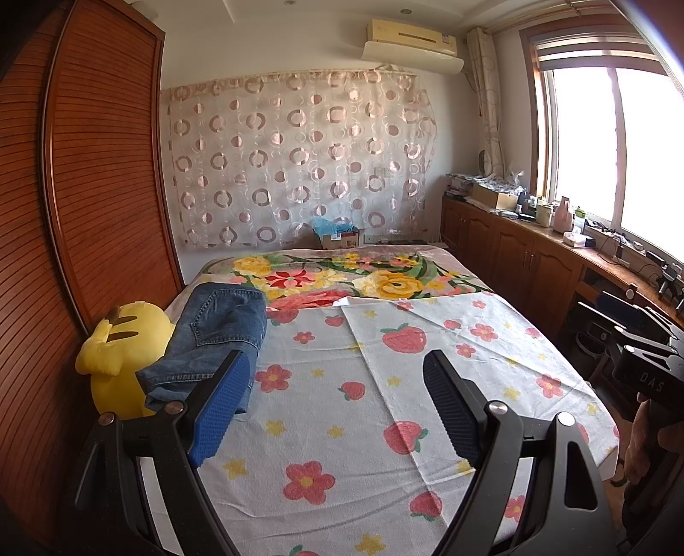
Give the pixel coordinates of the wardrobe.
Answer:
[86,192]

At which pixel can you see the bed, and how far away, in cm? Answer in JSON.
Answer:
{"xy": [342, 406], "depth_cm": 30.2}

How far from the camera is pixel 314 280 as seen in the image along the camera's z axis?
1.22 metres

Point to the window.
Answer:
[599, 141]

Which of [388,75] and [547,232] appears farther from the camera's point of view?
[388,75]

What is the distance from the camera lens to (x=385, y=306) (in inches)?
19.85

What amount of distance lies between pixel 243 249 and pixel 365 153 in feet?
4.09

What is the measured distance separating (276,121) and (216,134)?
471 millimetres

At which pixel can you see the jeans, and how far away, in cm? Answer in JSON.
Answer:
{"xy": [218, 337], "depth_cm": 34.5}

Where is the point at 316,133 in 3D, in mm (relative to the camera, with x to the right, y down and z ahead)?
(-142, -1156, 1750)

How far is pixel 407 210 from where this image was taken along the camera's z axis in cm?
209.4

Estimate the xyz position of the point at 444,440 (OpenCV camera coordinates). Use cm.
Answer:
(12.4, 17.4, 24.6)

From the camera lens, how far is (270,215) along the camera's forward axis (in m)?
1.98

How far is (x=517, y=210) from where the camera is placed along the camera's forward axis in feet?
4.89

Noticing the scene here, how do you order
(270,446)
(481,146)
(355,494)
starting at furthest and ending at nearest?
(481,146)
(270,446)
(355,494)

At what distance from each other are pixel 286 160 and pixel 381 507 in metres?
2.04

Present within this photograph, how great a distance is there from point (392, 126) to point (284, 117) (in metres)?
0.83

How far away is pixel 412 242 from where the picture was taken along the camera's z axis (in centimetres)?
215.2

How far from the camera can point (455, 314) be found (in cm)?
47.0

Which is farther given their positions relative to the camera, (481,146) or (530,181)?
(481,146)

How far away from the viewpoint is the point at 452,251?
81.50 inches

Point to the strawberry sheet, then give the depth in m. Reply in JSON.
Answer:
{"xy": [399, 360], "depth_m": 0.373}

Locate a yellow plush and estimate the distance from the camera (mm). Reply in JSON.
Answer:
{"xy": [117, 355], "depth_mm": 394}
